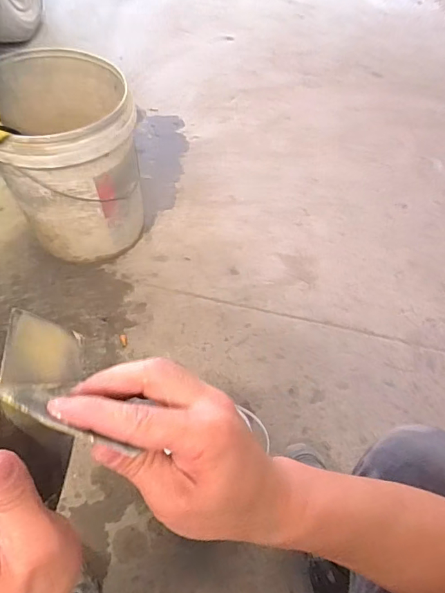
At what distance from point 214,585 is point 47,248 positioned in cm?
83.0

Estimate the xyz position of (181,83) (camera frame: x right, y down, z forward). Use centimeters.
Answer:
(-13.4, -70.9, 148.8)

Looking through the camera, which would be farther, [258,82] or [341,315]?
[258,82]

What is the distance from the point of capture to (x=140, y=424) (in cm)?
21.2

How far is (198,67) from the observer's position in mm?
1553

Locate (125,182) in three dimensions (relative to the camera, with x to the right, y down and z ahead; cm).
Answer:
(-20.9, -24.7, 97.4)

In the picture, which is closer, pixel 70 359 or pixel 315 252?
pixel 70 359

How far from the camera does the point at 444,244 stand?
3.757ft

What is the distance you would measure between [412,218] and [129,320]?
833 mm

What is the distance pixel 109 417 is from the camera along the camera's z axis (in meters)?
0.211

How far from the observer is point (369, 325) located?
99.2 centimetres

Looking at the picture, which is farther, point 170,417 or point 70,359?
point 70,359

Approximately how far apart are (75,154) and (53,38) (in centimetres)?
102.0

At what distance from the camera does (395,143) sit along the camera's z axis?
1.401 meters

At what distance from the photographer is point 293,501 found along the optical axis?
0.244 m

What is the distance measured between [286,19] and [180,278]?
1.334 m

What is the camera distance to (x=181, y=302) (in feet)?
3.370

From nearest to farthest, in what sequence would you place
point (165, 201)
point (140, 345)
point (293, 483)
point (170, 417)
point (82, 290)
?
point (170, 417) < point (293, 483) < point (140, 345) < point (82, 290) < point (165, 201)

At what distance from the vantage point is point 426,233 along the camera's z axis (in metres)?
1.168

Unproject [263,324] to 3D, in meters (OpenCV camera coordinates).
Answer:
(0.099, 0.067, 1.004)

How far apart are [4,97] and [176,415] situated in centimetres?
96.7

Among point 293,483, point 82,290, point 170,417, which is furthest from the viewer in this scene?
point 82,290

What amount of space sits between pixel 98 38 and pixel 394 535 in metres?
1.794
